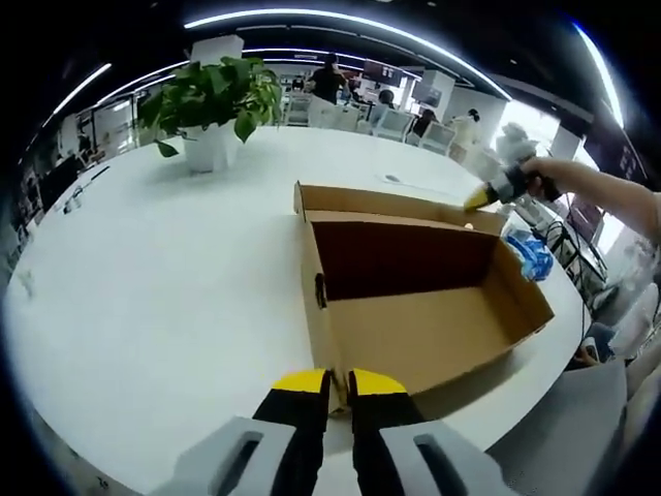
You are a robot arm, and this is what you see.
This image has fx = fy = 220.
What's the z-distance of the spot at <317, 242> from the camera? 19.7 cm
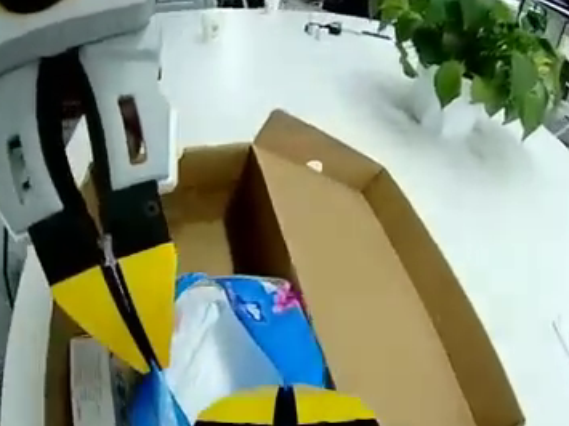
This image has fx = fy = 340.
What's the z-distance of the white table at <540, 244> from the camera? 38.8 cm
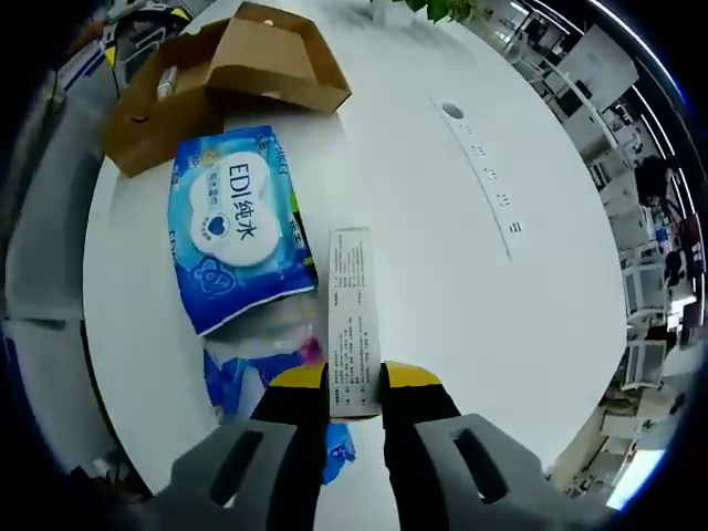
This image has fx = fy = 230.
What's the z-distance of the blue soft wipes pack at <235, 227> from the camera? 16.0 cm
